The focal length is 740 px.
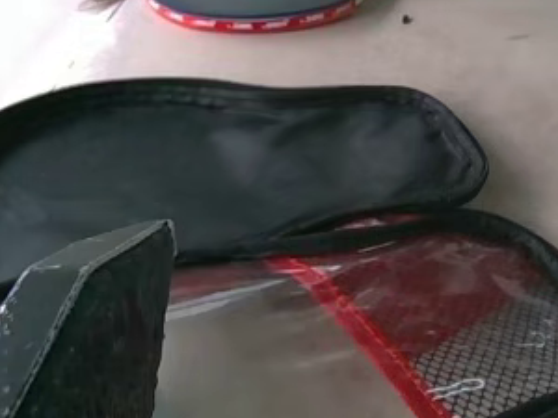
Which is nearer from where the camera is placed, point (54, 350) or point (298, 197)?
point (54, 350)

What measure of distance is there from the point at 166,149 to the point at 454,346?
0.588 ft

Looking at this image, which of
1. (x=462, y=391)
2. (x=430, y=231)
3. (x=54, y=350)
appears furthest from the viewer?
(x=430, y=231)

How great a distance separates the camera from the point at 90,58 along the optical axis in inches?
18.44

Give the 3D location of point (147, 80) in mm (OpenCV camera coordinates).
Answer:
(-74, -73, 425)

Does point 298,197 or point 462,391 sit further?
point 298,197

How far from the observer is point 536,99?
409 millimetres

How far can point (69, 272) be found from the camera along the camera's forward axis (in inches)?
2.98

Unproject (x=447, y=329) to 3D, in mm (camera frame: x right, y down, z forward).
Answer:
(67, 49, 289)

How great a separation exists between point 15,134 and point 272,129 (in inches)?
5.30

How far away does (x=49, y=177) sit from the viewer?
369 millimetres

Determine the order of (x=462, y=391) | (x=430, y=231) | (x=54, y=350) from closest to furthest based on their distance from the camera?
(x=54, y=350) → (x=462, y=391) → (x=430, y=231)

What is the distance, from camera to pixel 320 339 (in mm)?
296

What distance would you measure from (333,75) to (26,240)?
0.201 metres

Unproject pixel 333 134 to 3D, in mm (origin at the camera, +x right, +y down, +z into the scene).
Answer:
(29, -39, 387)

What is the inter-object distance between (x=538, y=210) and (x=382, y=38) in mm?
176

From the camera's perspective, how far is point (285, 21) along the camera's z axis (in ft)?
1.554

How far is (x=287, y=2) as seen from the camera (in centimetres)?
48.2

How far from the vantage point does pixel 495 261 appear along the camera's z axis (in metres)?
0.316

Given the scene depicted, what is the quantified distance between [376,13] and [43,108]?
222 millimetres

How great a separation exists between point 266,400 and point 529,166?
18.6cm

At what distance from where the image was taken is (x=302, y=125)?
393 millimetres

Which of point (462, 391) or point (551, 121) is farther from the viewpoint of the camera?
point (551, 121)
